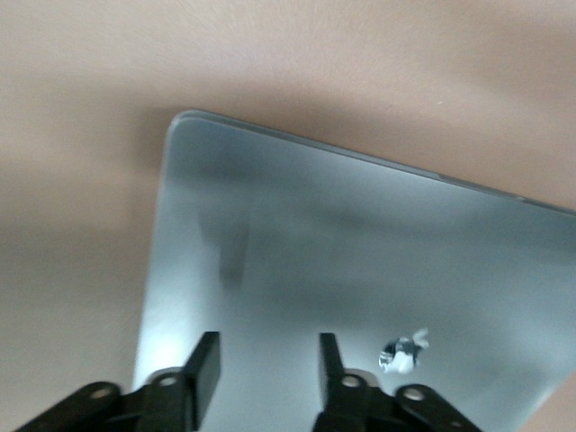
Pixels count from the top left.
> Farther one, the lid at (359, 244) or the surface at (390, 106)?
The lid at (359, 244) sits farther back.
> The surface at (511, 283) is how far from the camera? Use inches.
Approximately 8.5in.
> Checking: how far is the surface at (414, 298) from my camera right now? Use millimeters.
It's roughly 207mm from the lens.
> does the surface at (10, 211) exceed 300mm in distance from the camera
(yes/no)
no
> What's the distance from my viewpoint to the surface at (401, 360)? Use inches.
The camera is 9.1in from the surface at (401, 360).
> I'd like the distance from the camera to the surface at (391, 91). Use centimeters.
Close to 15.4cm.
